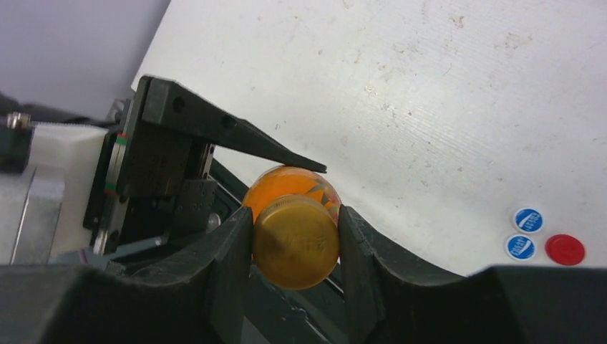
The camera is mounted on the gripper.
Operator: In image terms, which way, right or left, should the gripper shift to go from the red cap near x=564, y=249 over to the orange-gold cap near x=295, y=251?
Robot: Left
Operator: Suppose a toy car drives from the red cap near x=564, y=249 straight to the photo's right side. Does it have to cross the middle of the photo?
Robot: No
Operator: A robot reported the red cap near x=564, y=249 as the less distant object compared with the orange-gold cap near x=295, y=251. Was that report accurate?
Robot: No
Operator: If the orange-gold cap near x=295, y=251 and the red cap near x=564, y=249 swapped places, would the orange-gold cap near x=295, y=251 look bigger to the camera afterward?
Robot: No
